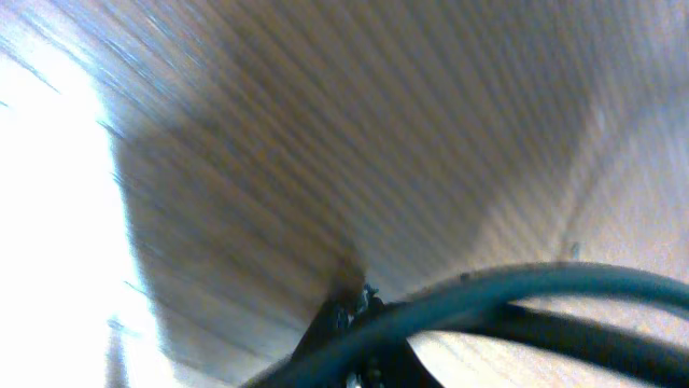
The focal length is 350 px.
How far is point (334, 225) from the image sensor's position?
83 mm

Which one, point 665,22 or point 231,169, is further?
point 665,22

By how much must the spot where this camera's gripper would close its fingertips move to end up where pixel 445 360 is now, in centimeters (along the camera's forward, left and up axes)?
(2.3, -3.4, -2.3)

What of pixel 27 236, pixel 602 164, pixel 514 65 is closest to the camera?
pixel 27 236

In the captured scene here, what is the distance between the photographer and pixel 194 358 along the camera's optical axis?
84mm

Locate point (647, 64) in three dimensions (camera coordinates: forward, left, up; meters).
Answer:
(0.096, -0.084, 0.036)

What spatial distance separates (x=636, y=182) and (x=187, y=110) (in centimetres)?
13.7

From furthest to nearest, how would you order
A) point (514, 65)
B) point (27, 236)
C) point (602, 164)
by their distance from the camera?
point (602, 164) > point (514, 65) > point (27, 236)

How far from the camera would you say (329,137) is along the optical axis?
0.242 ft

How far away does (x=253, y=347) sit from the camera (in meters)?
0.09

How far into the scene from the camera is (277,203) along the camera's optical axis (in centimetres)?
7.6

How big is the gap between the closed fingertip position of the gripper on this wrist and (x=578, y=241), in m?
0.08

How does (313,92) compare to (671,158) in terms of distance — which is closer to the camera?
(313,92)

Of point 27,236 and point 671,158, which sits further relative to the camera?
point 671,158

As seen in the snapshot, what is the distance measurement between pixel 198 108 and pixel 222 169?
1.2 centimetres

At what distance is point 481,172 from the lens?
0.09 m

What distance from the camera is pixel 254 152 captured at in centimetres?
7.0

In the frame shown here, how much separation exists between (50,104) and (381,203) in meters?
0.07

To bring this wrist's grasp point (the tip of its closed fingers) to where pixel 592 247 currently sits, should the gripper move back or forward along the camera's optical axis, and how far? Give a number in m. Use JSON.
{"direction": "forward", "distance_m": 0.027}

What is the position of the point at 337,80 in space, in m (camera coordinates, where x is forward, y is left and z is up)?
(0.070, 0.002, 0.023)

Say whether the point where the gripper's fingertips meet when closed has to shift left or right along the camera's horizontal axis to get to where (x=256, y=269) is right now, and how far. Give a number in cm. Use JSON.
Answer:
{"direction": "left", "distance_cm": 2.0}

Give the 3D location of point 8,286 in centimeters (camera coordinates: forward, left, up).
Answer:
(6.4, 6.3, -1.7)

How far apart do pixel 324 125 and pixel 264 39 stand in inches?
0.78

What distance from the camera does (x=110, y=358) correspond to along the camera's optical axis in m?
0.08

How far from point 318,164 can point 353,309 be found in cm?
4.3

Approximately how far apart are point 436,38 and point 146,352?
0.311ft

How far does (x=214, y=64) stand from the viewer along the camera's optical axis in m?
0.06
